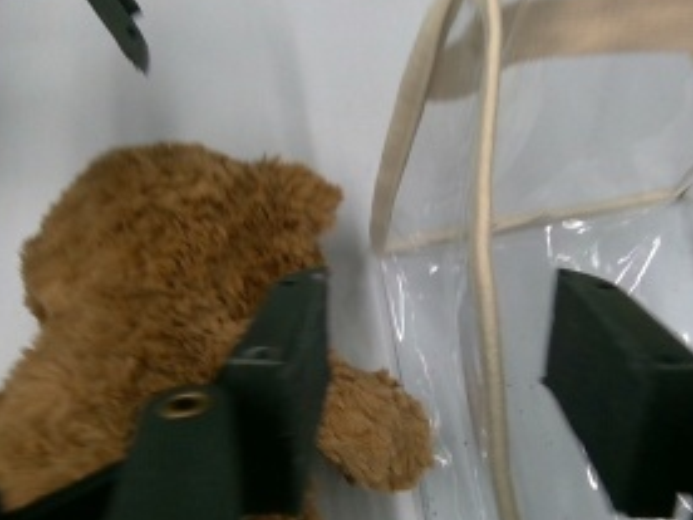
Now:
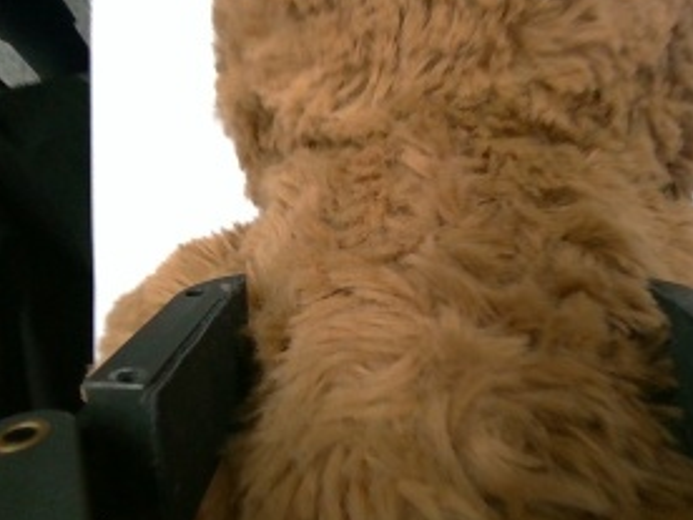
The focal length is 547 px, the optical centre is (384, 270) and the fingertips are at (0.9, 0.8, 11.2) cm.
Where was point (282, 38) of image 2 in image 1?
[43, 269]
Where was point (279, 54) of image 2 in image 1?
[42, 276]
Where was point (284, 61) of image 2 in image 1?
[44, 279]
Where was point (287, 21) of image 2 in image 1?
[46, 261]
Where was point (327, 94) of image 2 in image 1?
[61, 292]
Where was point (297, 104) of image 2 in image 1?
[50, 299]
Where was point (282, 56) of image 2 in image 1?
[43, 277]
